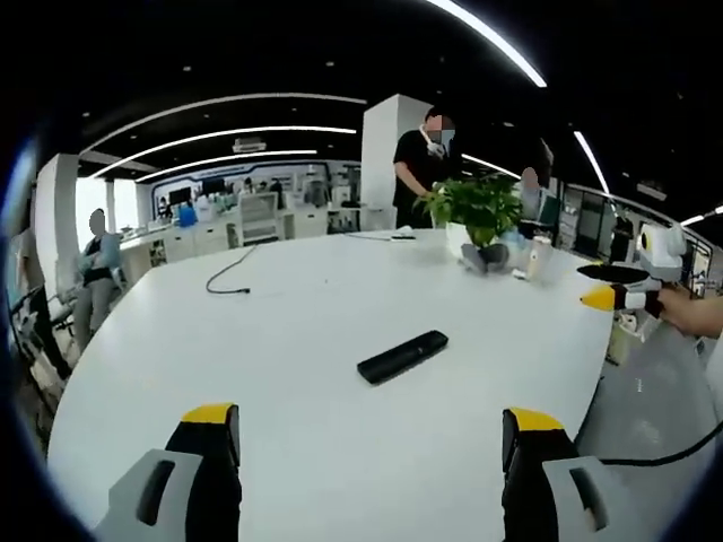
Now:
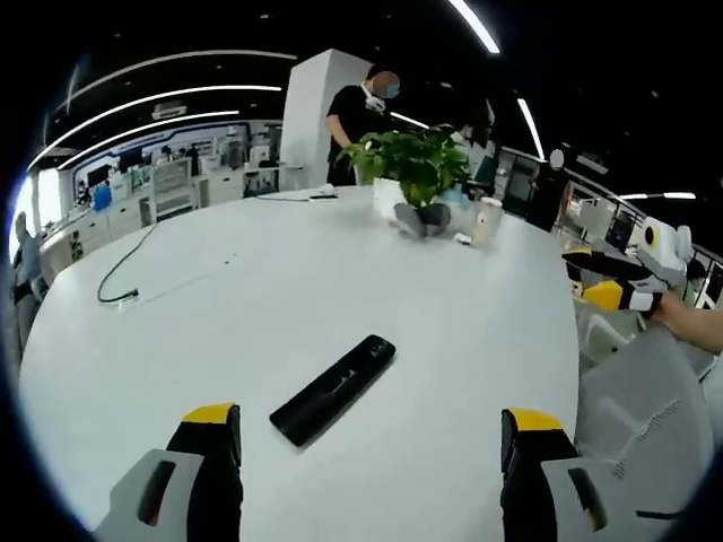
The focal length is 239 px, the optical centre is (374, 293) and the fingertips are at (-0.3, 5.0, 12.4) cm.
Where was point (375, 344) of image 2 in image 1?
[435, 337]
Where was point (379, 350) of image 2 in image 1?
[437, 341]
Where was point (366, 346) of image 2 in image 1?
[429, 336]
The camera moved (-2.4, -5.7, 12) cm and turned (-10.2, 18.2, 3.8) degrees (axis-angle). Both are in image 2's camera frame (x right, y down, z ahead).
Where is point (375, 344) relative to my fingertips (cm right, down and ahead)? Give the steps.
In image 1: (435, 337)
Lens distortion: small
Without the rotation = (435, 337) rotated by (10.2, -18.2, -3.8) degrees = (359, 292)
Shift in y = 292 − 344 = -52 px
Pixels from centre = 292 − 293 = -1 px
Depth = (focal length × move down − pixels from centre × move ahead) ÷ shift = (239 × (-5.7) − (-1) × 12) ÷ (-52) = (-1362.3 − (-12)) ÷ (-52) = -1350.3 ÷ (-52) = 26.0 cm
Right of the camera ≈ 0.1 cm
Down from the camera ≈ 5.7 cm
From the fingertips = (right, down, depth) − fingertips = (0.1, 5.7, 26.0) − (-0.3, 5.0, 12.4) = (0.4, 0.7, 13.6) cm
Between the fingers? no
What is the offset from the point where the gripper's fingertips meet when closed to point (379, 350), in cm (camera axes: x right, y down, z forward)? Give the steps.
In image 1: (437, 341)
Lens distortion: small
Without the rotation = (437, 341) rotated by (10.2, -18.2, -3.8) degrees = (361, 295)
Shift in y = 295 − 350 = -55 px
Pixels from centre = 295 − 293 = 2 px
Depth = (focal length × move down − pixels from centre × move ahead) ÷ shift = (239 × (-5.7) − 2 × 12) ÷ (-55) = (-1362.3 − 24) ÷ (-55) = -1386.3 ÷ (-55) = 25.2 cm
Right of the camera ≈ 0.5 cm
Down from the camera ≈ 6.2 cm
From the fingertips = (right, down, depth) − fingertips = (0.5, 6.2, 25.2) − (-0.3, 5.0, 12.4) = (0.8, 1.2, 12.8) cm
Between the fingers? no
